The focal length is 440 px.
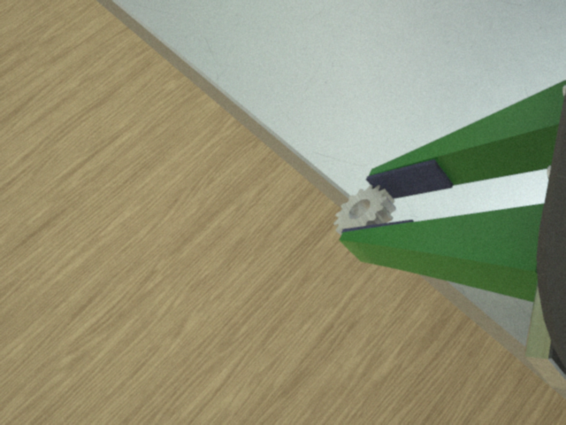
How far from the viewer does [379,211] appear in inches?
7.46

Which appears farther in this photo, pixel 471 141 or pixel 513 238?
pixel 471 141

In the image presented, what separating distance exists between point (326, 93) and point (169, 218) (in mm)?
823

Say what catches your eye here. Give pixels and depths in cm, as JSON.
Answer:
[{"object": "gear", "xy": [361, 205], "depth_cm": 20.7}]

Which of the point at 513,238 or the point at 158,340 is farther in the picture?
the point at 158,340

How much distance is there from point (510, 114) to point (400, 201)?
144 mm

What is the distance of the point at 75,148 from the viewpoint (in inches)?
45.60

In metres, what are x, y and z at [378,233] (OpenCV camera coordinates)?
(0.038, 0.008, 0.172)

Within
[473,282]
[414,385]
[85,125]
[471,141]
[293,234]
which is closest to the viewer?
[473,282]

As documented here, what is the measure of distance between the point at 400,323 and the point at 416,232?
0.90 metres

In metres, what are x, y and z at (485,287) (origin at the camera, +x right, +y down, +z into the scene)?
(0.066, 0.024, 0.141)

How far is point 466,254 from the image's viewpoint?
13.4cm

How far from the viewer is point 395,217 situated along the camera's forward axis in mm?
299

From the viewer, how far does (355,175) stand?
1.018 ft

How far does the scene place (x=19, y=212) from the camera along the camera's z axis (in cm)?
109.6

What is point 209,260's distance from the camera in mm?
1047

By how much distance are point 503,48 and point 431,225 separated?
10.53 inches

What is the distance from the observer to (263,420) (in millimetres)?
925
